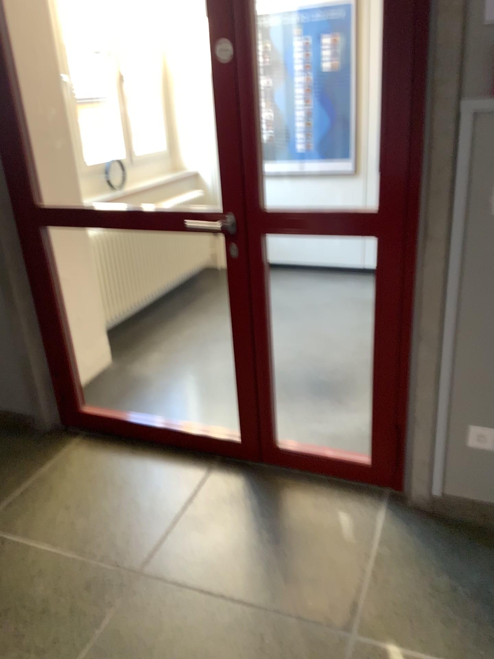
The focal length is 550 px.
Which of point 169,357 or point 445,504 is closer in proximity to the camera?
point 445,504

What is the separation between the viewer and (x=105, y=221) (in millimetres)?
2041

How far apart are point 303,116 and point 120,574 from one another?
3.62 m

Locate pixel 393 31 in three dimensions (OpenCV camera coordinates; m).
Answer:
(0.41, -0.84, 1.56)

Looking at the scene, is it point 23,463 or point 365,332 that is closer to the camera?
point 23,463

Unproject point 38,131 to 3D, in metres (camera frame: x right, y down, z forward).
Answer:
(-1.00, -0.94, 2.63)

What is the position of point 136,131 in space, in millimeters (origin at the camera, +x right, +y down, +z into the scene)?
(-887, -1558, 4363)

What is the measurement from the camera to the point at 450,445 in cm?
196

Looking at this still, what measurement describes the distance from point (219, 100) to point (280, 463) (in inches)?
56.7

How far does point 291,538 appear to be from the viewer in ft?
6.45

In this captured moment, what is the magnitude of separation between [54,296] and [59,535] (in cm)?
102

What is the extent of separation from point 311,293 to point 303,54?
181cm

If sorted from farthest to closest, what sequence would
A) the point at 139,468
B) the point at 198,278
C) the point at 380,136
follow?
1. the point at 198,278
2. the point at 139,468
3. the point at 380,136

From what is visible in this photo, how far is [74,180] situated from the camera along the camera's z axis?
3.04 meters

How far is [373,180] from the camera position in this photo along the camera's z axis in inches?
69.1

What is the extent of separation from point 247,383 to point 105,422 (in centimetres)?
83

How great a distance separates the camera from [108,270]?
357 cm

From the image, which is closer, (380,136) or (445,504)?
(380,136)

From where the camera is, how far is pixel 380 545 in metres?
1.91

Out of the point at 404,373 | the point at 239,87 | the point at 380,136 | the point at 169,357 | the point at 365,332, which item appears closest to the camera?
the point at 380,136

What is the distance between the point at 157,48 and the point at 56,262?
254 cm

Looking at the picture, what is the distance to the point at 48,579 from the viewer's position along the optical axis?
6.14 ft

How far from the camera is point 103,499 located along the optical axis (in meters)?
2.22
